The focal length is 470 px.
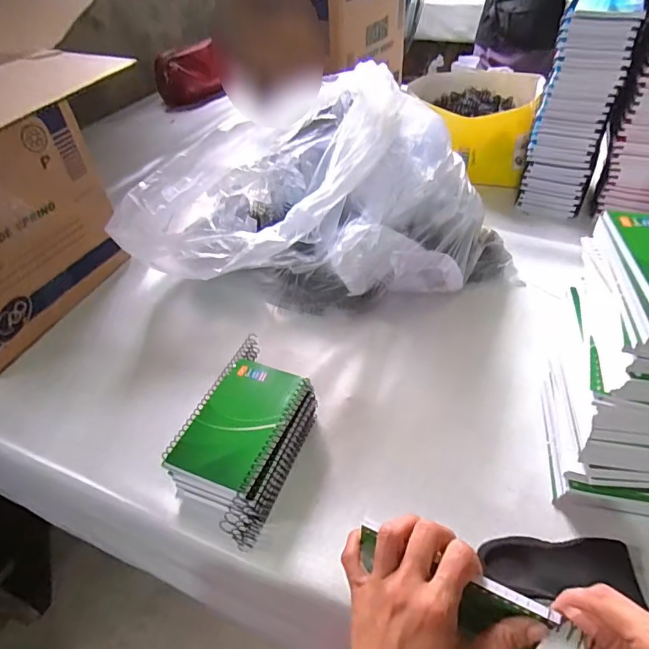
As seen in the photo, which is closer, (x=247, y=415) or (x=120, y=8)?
(x=247, y=415)

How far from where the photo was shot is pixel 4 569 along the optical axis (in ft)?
3.577

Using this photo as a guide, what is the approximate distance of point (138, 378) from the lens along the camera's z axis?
0.562 metres

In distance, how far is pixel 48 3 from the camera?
2.565 ft

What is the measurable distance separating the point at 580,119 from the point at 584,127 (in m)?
0.014

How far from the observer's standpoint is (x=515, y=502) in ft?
1.342

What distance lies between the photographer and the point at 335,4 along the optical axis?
0.921 meters

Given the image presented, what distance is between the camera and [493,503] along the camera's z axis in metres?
0.411

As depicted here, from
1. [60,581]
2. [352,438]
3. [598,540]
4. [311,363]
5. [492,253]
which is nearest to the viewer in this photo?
[598,540]

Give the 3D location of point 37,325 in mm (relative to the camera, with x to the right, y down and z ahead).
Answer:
(-368, 1, 603)

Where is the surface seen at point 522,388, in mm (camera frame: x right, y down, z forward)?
(205, 67, 487)

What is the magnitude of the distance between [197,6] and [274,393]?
1.542 meters

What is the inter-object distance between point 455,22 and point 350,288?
214.6cm

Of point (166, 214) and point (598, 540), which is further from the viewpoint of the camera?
point (166, 214)

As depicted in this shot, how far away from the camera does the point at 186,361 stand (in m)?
0.589

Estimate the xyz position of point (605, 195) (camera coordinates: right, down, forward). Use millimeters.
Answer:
(421, -192, 702)

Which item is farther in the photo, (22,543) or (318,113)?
(22,543)

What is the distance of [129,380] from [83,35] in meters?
1.121

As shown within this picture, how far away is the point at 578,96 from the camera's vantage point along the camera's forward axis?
2.130 ft

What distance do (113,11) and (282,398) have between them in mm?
1327

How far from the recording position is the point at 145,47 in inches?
54.31

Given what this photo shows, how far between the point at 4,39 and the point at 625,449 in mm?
972

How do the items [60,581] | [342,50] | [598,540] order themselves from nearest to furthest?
[598,540] < [342,50] < [60,581]
